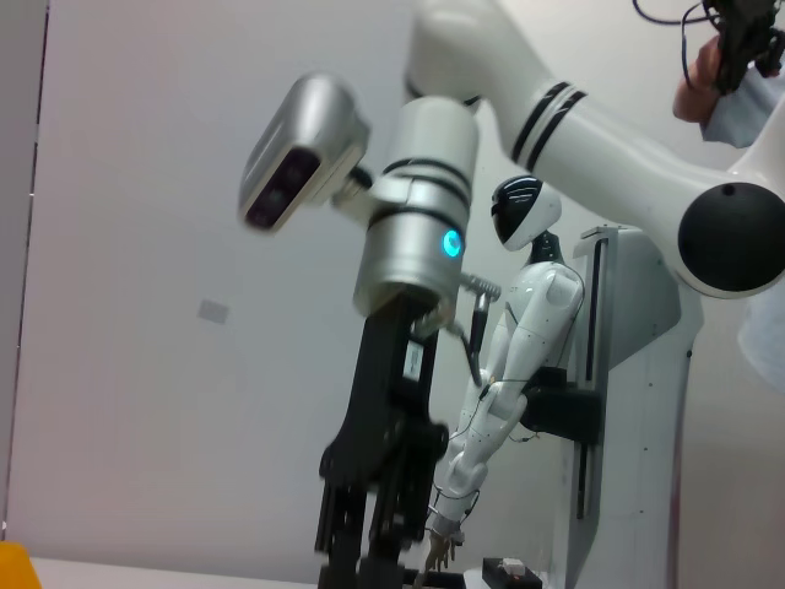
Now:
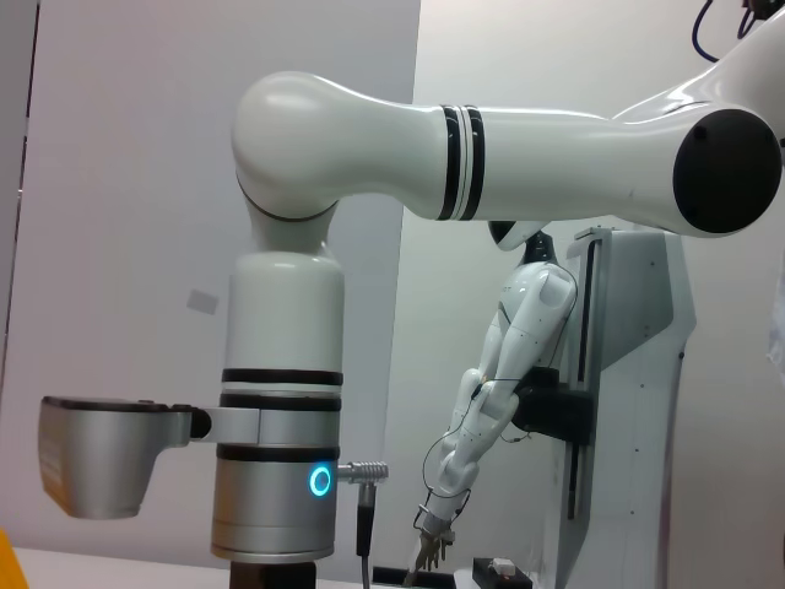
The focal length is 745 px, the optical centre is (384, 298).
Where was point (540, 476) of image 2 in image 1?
[548, 475]
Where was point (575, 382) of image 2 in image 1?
[583, 381]
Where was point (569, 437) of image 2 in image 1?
[578, 436]
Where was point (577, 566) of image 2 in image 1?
[587, 565]
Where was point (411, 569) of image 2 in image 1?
[421, 570]
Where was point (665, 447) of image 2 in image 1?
[674, 445]
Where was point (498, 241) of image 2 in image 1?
[504, 241]
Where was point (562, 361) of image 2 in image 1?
[570, 360]
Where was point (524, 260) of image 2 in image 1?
[530, 260]
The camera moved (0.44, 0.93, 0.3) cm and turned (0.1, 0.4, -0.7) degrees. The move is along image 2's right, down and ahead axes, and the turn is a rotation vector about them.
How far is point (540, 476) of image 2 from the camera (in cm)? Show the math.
In image 1: (548, 475)
Lens distortion: small
Corrected for the turn = (548, 475) rotated by (-0.1, -0.4, 0.7) degrees = (540, 478)
Disparity in y = 478 − 476 = 2 px, too small to triangulate
Depth by eye ≈ 251.7 cm
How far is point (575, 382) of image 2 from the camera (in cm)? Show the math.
In image 1: (583, 381)
Lens distortion: small
Corrected for the turn = (583, 381) rotated by (-0.1, -0.4, 0.7) degrees = (576, 385)
Disparity in y = 385 − 382 = 3 px, too small to triangulate
Depth by eye ≈ 201.5 cm
